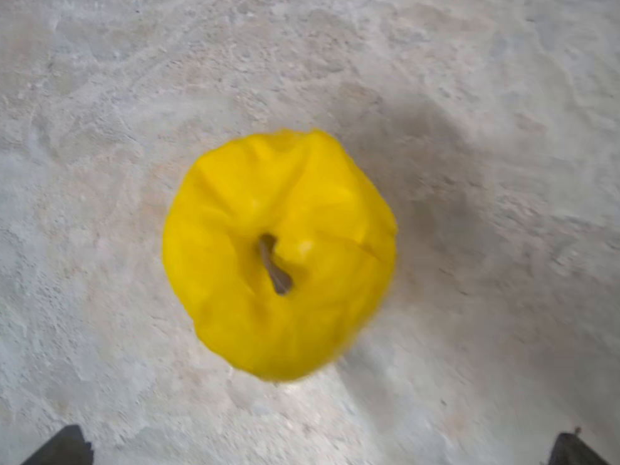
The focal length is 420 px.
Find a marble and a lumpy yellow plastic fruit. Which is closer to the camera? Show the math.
Marble: at (610, 28), depth ≈ 14.2 cm
Lumpy yellow plastic fruit: at (280, 185), depth ≈ 11.0 cm
Depths: 11.0 < 14.2
Answer: lumpy yellow plastic fruit
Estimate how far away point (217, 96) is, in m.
0.18
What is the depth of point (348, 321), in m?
0.11
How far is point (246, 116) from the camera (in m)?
0.18
